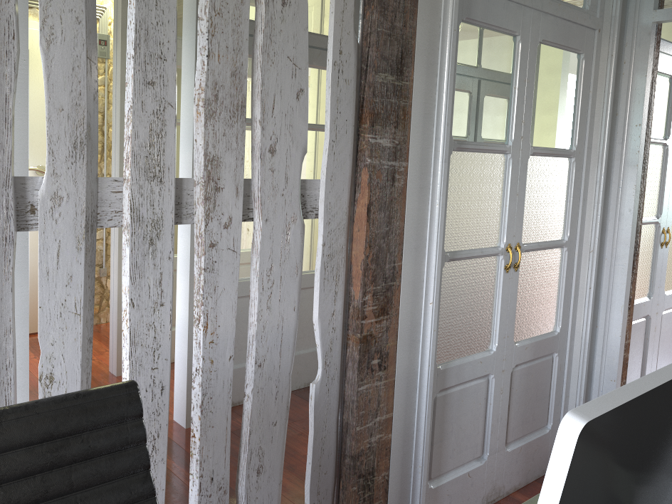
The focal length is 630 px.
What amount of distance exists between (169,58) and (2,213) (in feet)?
1.70

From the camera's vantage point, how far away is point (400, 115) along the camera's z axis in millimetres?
1988

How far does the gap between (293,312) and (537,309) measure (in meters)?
1.40

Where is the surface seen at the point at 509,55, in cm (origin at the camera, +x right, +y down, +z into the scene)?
(68, -77, 242)

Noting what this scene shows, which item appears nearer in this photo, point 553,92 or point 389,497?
point 389,497

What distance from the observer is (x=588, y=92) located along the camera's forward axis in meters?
2.82

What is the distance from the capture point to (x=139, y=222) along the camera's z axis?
1522mm

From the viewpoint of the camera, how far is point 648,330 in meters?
3.65

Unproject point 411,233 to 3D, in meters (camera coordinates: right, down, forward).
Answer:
(0.25, -0.06, 2.10)

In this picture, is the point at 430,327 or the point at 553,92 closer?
the point at 430,327

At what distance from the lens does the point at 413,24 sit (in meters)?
1.97

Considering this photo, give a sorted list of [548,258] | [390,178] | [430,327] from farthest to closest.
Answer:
[548,258] > [430,327] > [390,178]

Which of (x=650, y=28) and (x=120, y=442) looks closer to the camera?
(x=120, y=442)

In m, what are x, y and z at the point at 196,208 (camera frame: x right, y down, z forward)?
(-0.36, -0.11, 1.63)

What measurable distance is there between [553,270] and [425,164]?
110 centimetres

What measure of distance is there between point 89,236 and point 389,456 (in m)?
1.29

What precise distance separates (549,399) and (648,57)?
1649 millimetres

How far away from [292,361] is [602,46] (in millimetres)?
2056

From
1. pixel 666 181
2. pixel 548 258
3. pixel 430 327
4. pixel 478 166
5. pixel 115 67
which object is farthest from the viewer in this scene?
pixel 115 67

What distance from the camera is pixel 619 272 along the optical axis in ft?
9.80

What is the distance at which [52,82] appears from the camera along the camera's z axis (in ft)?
4.41

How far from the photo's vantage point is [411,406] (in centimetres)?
224

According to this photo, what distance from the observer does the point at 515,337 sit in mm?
2736
